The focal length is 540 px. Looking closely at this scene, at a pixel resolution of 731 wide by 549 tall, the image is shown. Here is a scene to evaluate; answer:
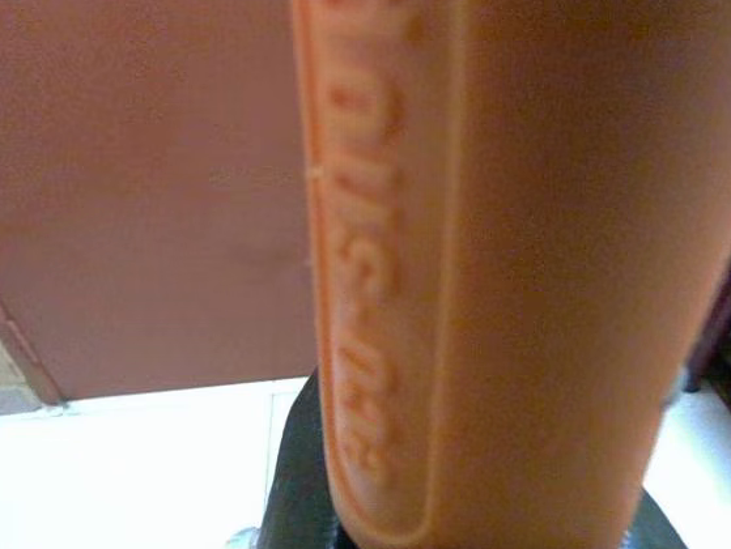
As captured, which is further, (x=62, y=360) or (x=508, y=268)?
(x=62, y=360)

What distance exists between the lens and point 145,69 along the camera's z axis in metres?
0.68

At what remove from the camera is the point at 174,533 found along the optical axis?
82.2cm

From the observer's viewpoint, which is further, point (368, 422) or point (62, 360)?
point (62, 360)

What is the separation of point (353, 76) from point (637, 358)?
38 mm

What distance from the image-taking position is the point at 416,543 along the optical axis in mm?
65

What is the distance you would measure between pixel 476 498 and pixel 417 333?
21 mm

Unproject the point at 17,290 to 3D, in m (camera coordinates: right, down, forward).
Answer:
(-0.567, 0.027, 0.879)

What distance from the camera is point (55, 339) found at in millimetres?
946

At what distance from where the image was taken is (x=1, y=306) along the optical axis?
0.90 m

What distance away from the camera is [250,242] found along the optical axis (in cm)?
84.5

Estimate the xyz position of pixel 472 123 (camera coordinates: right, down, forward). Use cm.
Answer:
(0.9, -1.3, 4.4)

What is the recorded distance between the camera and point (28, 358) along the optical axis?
0.96m

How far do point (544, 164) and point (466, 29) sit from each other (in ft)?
0.04

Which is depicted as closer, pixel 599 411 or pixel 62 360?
pixel 599 411

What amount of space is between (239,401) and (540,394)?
1020mm

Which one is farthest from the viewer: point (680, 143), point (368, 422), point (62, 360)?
point (62, 360)

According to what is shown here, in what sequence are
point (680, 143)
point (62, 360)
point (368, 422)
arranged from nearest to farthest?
point (680, 143) → point (368, 422) → point (62, 360)

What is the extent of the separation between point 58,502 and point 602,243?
105.2cm

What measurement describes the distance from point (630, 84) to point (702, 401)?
113.3 centimetres

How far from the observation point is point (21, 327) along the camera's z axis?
0.92 m

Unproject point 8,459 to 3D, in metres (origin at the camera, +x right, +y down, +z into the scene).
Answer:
(-0.627, 0.325, 0.950)

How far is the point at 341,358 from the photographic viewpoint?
6.3cm
